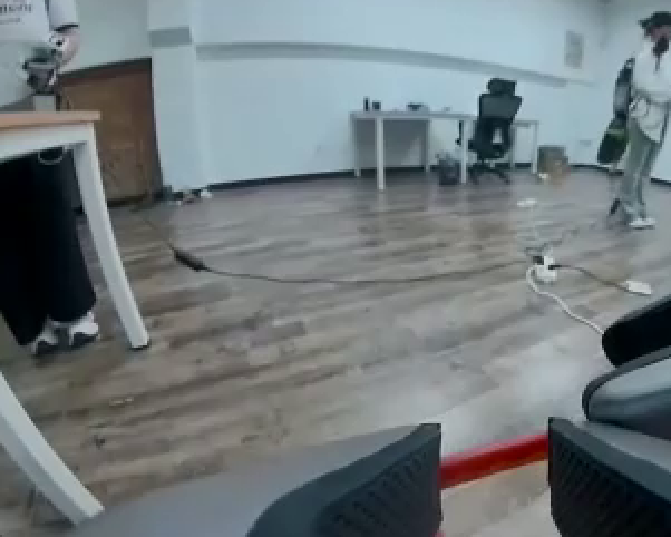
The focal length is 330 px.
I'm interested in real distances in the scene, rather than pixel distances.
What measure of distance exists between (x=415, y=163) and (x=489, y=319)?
3.569 m

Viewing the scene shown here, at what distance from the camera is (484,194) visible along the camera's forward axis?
290.9 cm

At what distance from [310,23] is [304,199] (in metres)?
1.945

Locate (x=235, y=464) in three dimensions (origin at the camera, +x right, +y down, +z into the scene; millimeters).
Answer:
(-254, 432, 767)

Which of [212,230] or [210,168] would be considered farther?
[210,168]

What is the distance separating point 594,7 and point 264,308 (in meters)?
6.172

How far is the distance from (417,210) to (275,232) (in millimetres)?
1038

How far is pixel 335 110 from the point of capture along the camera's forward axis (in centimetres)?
379.6

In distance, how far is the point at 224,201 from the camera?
11.132 feet

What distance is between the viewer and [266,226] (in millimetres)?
2476

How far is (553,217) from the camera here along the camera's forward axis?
6.955 ft

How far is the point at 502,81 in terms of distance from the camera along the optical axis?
2843 millimetres

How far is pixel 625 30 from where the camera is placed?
313.6 cm

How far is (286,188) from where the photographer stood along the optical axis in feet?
12.159

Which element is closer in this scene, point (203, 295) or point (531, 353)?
point (531, 353)

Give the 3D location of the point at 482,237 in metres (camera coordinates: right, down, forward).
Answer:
(0.850, -0.188, 1.873)

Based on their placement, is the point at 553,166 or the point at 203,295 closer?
the point at 203,295

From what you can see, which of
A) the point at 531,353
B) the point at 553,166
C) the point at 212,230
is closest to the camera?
the point at 531,353

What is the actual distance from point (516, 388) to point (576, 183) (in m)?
3.784

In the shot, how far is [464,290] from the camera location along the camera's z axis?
131.1 centimetres

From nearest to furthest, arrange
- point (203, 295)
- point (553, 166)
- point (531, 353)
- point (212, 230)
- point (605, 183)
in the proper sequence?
1. point (531, 353)
2. point (203, 295)
3. point (212, 230)
4. point (605, 183)
5. point (553, 166)

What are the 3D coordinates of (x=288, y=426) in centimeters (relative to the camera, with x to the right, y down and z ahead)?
(-13.3, 38.1, 84.5)

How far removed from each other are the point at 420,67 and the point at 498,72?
1167 mm
